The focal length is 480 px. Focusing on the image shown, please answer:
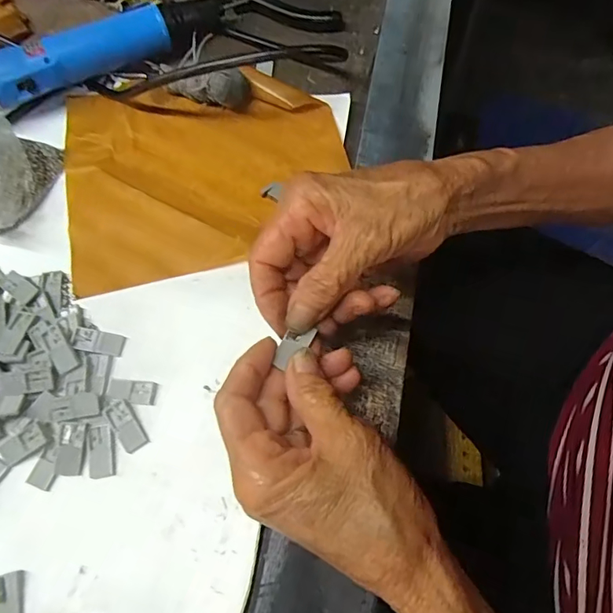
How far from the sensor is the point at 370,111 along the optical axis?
0.35m

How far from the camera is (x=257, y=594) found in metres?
0.23

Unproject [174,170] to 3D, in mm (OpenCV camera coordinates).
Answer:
(-95, -98, 347)

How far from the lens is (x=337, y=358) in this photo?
24.2 cm

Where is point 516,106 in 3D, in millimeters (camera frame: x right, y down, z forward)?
(524, -498, 1192)

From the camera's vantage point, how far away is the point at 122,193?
33.5 cm

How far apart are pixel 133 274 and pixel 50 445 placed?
0.11 metres

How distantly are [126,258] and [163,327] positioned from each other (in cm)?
5.8

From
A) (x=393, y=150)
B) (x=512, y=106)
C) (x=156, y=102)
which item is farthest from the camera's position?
(x=512, y=106)

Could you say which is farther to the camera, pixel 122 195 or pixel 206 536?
pixel 122 195

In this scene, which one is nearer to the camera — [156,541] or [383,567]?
[383,567]

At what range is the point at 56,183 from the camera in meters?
0.35

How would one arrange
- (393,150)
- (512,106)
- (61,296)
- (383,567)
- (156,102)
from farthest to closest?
(512,106) → (156,102) → (393,150) → (61,296) → (383,567)

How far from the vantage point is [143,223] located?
324mm

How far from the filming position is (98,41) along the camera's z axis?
1.195 feet

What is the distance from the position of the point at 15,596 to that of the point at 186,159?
0.28 meters

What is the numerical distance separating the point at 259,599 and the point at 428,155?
288mm

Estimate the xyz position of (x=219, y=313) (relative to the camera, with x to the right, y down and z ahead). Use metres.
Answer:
(-0.054, 0.004, 0.296)

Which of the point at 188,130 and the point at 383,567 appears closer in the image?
the point at 383,567

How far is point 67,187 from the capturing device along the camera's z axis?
342 millimetres

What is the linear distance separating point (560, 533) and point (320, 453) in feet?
0.60

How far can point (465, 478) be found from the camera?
431mm

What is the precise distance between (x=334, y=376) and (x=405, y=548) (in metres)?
0.09
